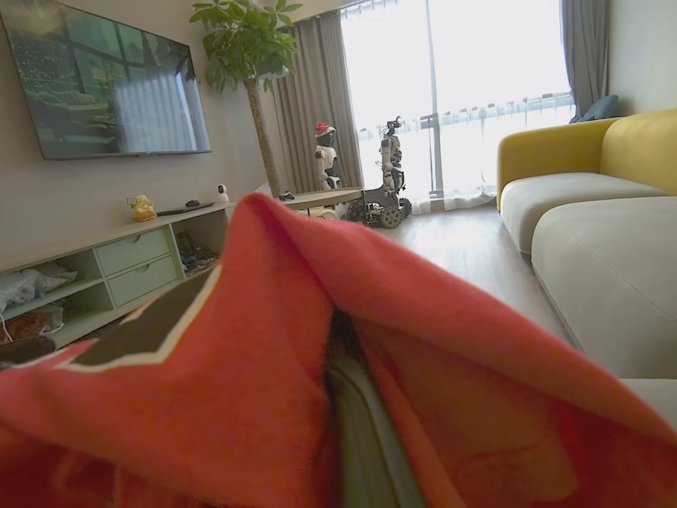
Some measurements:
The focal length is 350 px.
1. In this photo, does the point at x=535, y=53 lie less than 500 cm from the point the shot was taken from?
yes
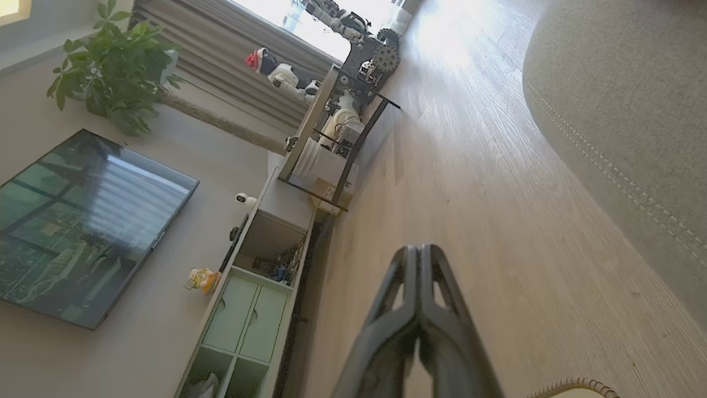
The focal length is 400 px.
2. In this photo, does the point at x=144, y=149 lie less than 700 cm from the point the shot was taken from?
yes
